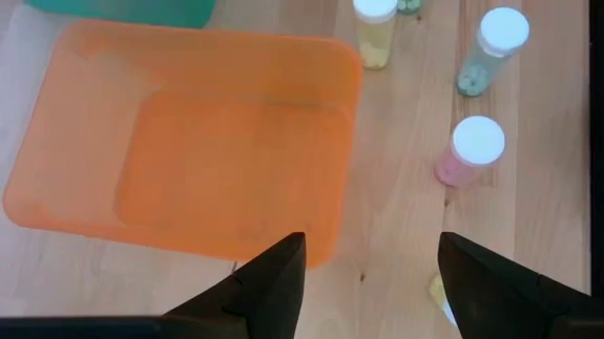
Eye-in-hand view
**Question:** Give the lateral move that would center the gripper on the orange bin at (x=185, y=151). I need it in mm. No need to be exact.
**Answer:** 126 left

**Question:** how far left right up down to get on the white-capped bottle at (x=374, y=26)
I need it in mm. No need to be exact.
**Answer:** 11 right; 80 up

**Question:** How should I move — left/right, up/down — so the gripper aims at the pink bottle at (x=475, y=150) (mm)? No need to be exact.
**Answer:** 60 right; 16 up

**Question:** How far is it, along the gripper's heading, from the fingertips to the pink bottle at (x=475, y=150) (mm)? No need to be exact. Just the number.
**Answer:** 76

